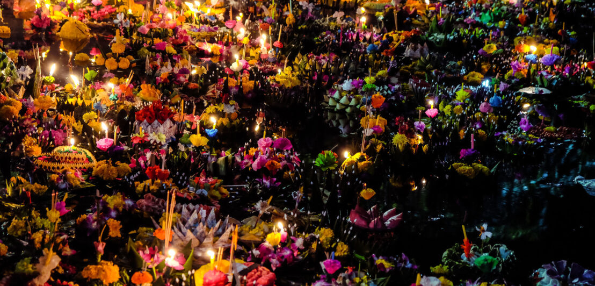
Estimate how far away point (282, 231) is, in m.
3.066
